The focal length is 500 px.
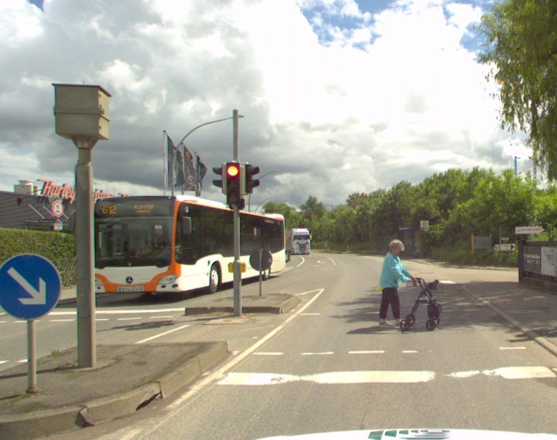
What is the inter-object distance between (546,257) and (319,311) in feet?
22.7

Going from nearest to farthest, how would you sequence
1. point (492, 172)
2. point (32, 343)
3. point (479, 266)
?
1. point (32, 343)
2. point (479, 266)
3. point (492, 172)

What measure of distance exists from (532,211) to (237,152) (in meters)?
28.9

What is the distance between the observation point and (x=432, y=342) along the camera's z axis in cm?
708

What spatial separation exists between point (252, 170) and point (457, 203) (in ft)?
122

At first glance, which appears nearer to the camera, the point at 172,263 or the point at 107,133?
the point at 107,133

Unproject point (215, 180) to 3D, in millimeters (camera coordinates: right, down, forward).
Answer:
(-1149, -797, 11028)

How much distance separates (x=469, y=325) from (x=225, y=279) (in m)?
10.8

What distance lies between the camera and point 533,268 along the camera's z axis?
557 inches

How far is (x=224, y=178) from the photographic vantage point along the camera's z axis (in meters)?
11.0

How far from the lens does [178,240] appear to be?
1587 centimetres

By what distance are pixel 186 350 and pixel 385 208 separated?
189 feet

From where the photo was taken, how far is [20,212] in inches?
1237

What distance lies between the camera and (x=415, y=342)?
721 cm

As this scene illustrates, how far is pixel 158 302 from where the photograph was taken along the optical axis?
14926mm

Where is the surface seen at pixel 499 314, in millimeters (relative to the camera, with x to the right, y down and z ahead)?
(4372, 1840, 9164)

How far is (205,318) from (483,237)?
27657 mm

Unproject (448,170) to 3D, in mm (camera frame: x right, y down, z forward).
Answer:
(16835, -4871, 47313)

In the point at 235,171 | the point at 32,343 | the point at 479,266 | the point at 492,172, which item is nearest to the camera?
the point at 32,343

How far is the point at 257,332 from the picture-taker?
348 inches

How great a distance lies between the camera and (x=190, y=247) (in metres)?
16.0

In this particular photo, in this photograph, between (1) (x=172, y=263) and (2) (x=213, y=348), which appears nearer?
(2) (x=213, y=348)

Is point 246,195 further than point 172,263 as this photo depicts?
No
